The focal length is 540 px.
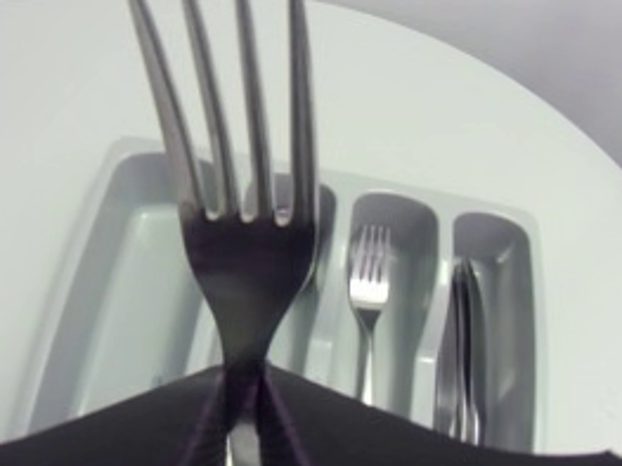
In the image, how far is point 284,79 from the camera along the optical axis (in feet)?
1.51

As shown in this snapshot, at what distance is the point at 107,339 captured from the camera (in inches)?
12.47

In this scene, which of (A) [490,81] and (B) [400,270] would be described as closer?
(B) [400,270]

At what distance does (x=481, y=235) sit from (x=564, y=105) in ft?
1.51

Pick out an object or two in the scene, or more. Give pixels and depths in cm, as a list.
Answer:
- fork (251, 259): 10.0 cm
- organizer (135, 287): 33.8 cm

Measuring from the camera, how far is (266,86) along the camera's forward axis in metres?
0.45

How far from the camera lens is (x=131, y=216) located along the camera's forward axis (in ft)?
1.17

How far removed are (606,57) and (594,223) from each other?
0.33m

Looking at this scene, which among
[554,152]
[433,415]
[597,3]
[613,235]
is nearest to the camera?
[433,415]

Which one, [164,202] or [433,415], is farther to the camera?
[164,202]

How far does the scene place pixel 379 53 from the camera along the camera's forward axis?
0.50 metres

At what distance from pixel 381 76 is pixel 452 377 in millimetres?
280

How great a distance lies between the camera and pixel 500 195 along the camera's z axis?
426 millimetres

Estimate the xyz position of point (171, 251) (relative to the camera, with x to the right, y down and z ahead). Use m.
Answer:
(-0.094, 0.013, 0.356)

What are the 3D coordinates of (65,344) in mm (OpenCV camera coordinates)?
(-137, 63, 275)

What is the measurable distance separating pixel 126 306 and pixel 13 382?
0.298 feet

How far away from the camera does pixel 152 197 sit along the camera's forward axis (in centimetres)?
36.1

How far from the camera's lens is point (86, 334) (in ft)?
1.00
